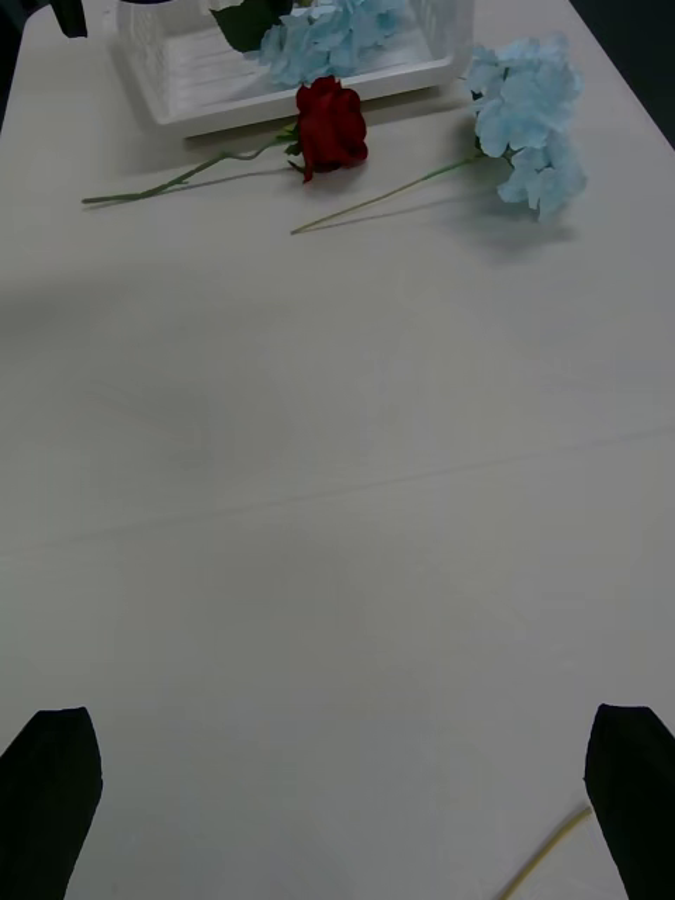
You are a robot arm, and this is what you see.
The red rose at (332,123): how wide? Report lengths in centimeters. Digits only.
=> 6.8
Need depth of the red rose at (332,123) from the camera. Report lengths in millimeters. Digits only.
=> 534
